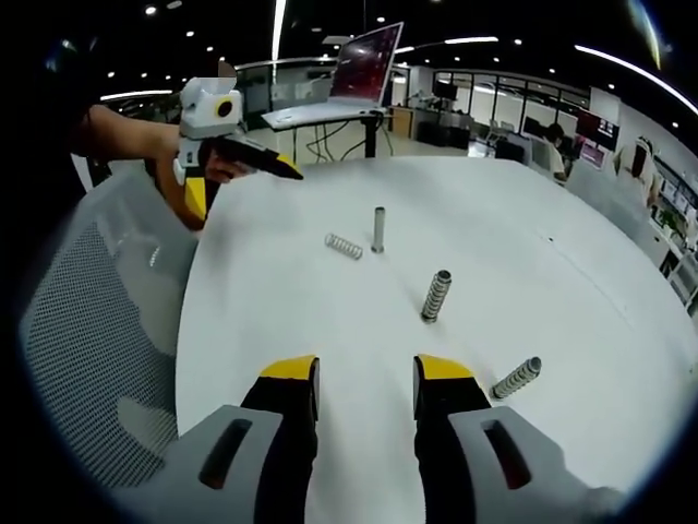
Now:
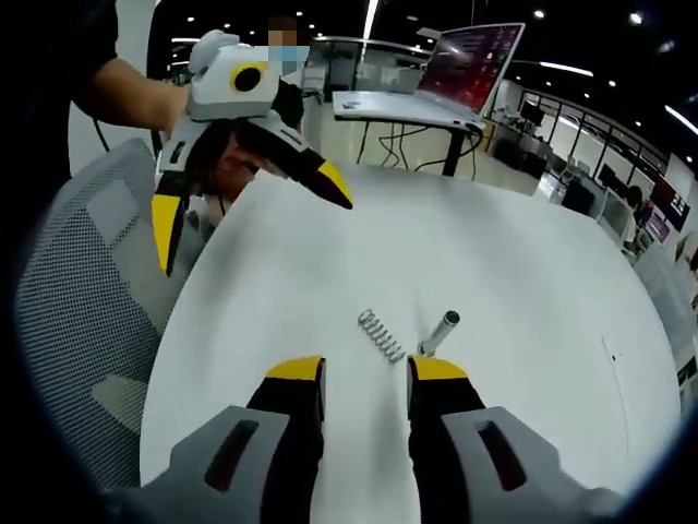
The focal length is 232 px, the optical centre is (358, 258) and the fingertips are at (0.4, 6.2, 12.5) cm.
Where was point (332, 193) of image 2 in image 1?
[291, 173]
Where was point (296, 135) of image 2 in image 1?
[257, 142]
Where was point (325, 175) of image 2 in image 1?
[282, 161]
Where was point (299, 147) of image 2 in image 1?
[261, 148]
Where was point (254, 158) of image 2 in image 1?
[228, 166]
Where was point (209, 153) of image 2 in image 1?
[202, 163]
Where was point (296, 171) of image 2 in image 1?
[261, 164]
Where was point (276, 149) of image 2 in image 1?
[245, 153]
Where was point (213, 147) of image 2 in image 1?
[203, 160]
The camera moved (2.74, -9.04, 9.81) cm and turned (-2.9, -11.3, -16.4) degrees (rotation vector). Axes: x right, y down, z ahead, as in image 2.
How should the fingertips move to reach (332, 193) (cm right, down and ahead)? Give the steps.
Same point in image 1: (291, 173)
Lens distortion: too large to triangulate
Depth by eye ≈ 19.9 cm
Right of the camera ≈ -2.4 cm
Down from the camera ≈ -5.8 cm
From the fingertips = (right, down, depth) − fingertips = (-2.4, -5.8, 19.9) − (0.4, 6.2, 12.5) = (-2.8, -12.0, 7.4) cm
Between the fingers? no
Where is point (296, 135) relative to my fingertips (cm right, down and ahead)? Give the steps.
Same point in image 1: (257, 142)
Lens distortion: too large to triangulate
Depth by eye ≈ 19.4 cm
Right of the camera ≈ -6.0 cm
Down from the camera ≈ -11.8 cm
From the fingertips = (right, down, depth) − fingertips = (-6.0, -11.8, 19.4) − (0.4, 6.2, 12.5) = (-6.4, -18.0, 6.9) cm
Between the fingers? no
